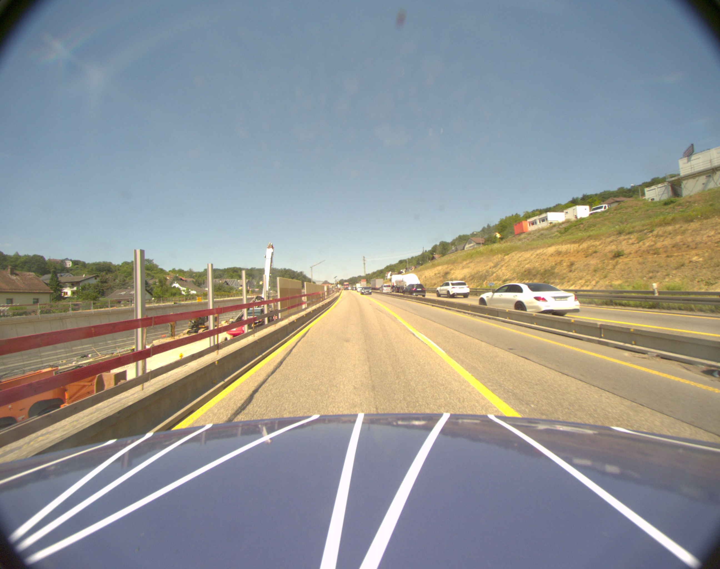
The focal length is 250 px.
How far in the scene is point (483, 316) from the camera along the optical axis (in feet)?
35.9

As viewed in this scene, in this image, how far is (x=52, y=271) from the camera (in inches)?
3025

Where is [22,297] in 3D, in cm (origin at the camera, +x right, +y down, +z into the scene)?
(-6543, 186, 4873)

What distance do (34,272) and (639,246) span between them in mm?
97397

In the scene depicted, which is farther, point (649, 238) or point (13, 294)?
point (13, 294)

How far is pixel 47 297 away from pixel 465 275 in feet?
276

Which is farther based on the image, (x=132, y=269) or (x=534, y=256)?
(x=534, y=256)

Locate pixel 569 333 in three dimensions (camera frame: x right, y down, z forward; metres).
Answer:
(5.48, 1.21, 6.66)

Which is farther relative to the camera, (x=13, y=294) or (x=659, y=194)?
(x=13, y=294)

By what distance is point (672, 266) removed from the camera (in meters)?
15.7

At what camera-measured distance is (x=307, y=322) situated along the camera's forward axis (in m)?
10.7

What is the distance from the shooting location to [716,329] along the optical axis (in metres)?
7.79

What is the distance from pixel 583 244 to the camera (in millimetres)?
26035

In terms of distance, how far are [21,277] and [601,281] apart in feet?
302

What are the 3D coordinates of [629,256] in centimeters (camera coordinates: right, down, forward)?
(2068, -240, 1950)

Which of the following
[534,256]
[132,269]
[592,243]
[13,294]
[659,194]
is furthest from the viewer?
[13,294]

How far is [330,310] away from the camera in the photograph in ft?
56.5

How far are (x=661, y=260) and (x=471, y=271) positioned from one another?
27.4m

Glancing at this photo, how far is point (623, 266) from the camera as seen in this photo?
18.8 meters

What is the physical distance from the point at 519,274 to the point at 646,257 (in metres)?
11.9

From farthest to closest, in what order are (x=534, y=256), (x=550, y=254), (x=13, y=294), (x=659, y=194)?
(x=13, y=294) → (x=659, y=194) → (x=534, y=256) → (x=550, y=254)

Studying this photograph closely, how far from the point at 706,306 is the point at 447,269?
1964 inches

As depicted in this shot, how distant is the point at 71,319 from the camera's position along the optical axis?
26.8 meters
